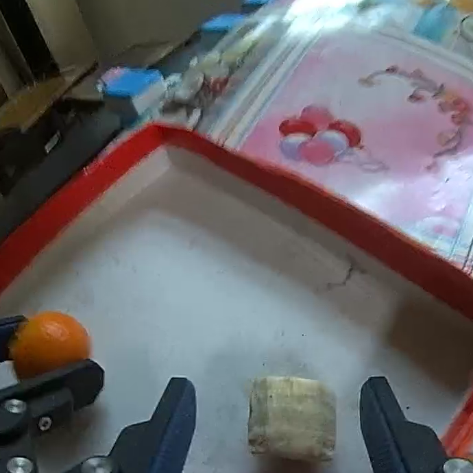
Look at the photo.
<question>Suppose the orange located at (51, 342) is centered in the frame; which way should the camera turn to center the beige block located at (293, 418) instead, right or left?</question>
<answer>Right.</answer>
<question>Looking from the camera, where would a wedge on the orange located at (51, 342) stop it from drifting sideways into the beige block located at (293, 418), right or left?</question>
<answer>Right.</answer>
<question>To crop the beige block located at (293, 418) out of the photo while keeping the orange located at (51, 342), which edge should you trim from: top or bottom?</question>
<answer>Bottom.</answer>
